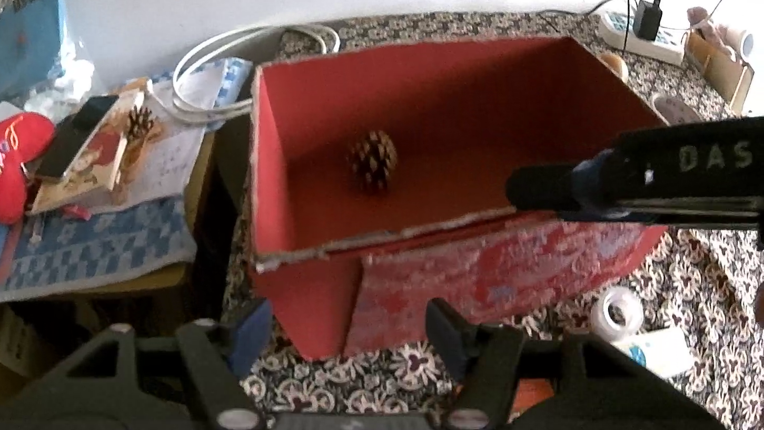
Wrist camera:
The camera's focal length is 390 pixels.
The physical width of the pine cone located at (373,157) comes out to four centimetres.
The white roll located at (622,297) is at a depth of twenty-five centimetres.
